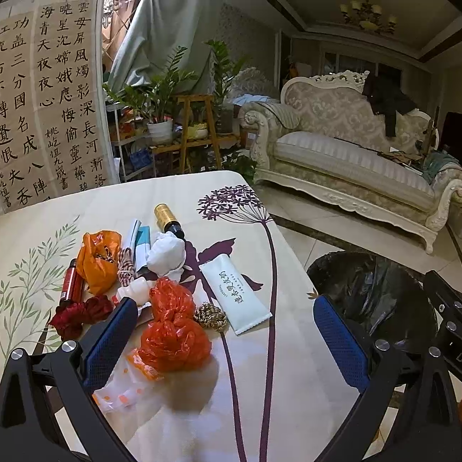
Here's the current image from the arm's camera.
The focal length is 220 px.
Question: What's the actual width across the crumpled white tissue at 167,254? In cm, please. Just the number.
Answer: 3.9

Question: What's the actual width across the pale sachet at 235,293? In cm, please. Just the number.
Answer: 3.3

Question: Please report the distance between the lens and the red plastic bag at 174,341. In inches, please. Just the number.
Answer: 5.3

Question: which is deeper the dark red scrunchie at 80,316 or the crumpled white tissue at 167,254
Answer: crumpled white tissue

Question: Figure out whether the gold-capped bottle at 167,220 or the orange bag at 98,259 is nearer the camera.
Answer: orange bag

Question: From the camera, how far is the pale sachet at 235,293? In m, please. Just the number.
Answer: 0.202

